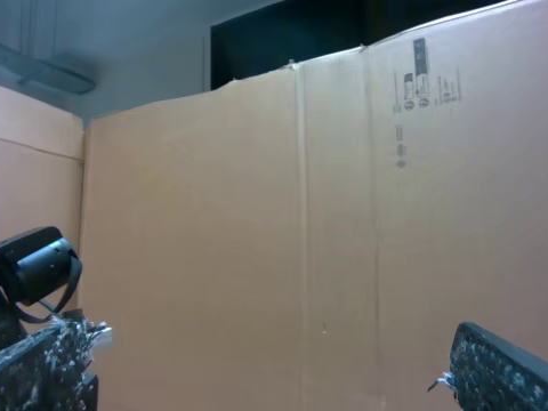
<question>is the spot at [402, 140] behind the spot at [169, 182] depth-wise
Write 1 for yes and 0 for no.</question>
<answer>0</answer>
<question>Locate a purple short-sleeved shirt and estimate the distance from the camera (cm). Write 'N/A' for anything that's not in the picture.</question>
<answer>N/A</answer>
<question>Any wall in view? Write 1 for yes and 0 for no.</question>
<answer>1</answer>
